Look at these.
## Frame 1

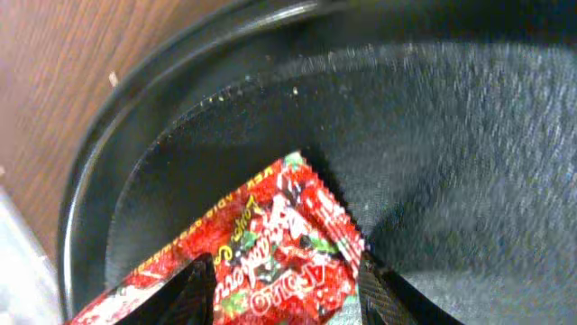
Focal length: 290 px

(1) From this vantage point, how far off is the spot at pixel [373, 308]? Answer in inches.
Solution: 3.2 inches.
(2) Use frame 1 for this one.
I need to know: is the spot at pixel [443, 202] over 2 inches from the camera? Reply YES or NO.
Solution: YES.
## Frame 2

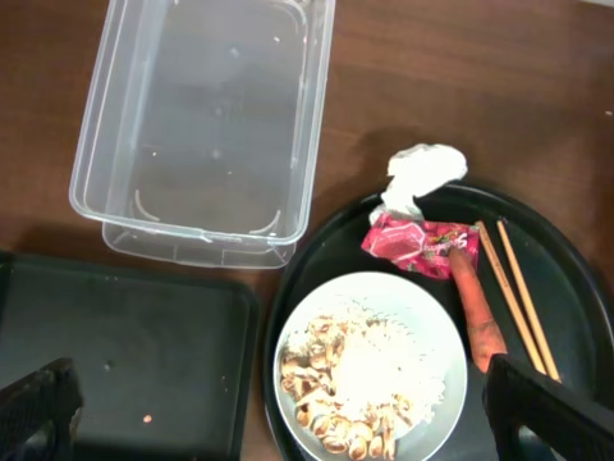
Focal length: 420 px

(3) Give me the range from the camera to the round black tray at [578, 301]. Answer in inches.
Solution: 17.9 inches.
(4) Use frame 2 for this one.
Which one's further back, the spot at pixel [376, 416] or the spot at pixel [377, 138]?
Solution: The spot at pixel [377, 138].
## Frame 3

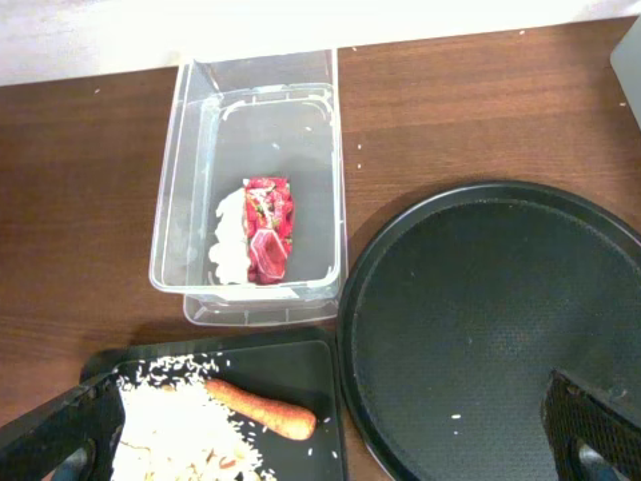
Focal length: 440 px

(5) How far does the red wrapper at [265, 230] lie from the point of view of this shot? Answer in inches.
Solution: 19.9 inches.
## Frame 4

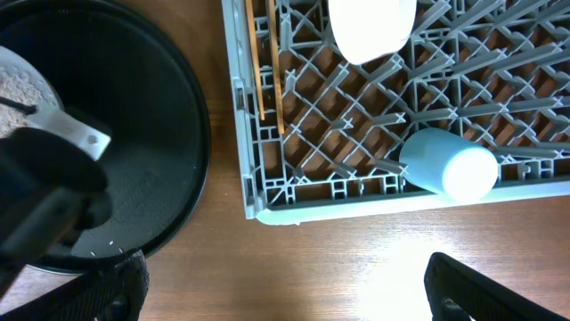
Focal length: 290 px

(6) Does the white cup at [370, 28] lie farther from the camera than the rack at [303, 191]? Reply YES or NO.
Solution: NO.
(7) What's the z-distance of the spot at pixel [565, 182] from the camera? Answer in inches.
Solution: 14.6 inches.
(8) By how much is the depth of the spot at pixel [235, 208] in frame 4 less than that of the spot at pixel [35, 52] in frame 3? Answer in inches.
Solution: 9.2 inches.
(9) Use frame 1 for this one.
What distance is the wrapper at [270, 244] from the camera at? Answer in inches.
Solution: 3.9 inches.
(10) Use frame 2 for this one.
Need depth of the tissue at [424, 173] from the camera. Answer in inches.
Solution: 16.5 inches.
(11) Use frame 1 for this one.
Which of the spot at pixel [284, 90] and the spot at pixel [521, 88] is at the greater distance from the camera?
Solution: The spot at pixel [284, 90].
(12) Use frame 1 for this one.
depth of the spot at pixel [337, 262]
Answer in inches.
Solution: 3.7 inches.
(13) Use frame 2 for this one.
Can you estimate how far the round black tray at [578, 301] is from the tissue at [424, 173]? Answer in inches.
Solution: 8.7 inches.
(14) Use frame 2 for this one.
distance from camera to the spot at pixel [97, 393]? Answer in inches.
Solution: 14.7 inches.
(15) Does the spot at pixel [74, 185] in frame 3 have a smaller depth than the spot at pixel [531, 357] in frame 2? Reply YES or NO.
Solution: NO.
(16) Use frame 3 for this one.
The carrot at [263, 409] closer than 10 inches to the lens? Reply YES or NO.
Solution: NO.
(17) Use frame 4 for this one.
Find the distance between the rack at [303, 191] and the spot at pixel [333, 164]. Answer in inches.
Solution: 2.1 inches.
